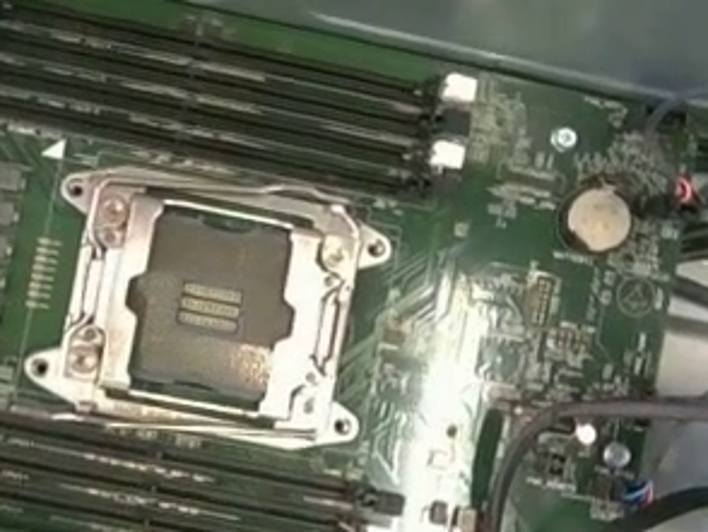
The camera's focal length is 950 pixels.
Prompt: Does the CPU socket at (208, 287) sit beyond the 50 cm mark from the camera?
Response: No.

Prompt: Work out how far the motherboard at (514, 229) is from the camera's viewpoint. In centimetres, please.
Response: 31.5

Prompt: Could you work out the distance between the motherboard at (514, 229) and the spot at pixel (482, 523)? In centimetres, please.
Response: 9.3

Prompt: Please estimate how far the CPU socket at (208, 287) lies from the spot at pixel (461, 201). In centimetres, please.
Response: 8.5

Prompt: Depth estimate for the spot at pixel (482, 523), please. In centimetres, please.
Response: 30.1

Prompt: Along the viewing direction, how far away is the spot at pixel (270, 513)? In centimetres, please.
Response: 28.7

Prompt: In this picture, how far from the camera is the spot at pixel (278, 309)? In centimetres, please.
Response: 29.3

